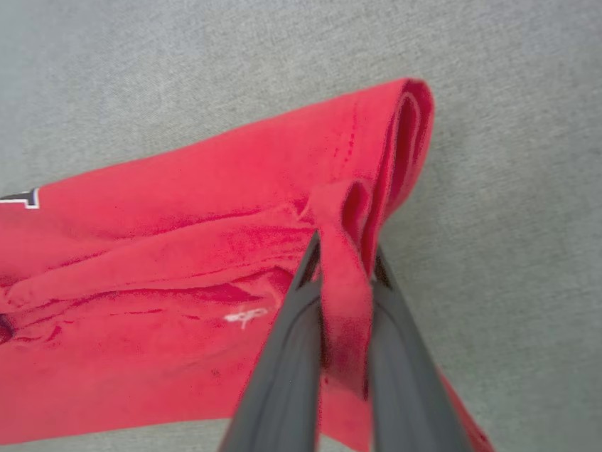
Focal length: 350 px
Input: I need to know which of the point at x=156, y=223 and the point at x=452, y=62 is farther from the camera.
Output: The more distant is the point at x=156, y=223.
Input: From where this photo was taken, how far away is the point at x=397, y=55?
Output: I'd say 162 mm.
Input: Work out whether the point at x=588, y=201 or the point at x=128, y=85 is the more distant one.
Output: The more distant is the point at x=128, y=85.
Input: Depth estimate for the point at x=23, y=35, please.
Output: 288 mm or so.
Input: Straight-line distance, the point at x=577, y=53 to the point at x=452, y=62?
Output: That's roughly 53 mm.
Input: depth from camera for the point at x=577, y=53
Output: The depth is 133 mm.
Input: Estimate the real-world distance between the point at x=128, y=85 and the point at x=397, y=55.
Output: Estimated: 165 mm.
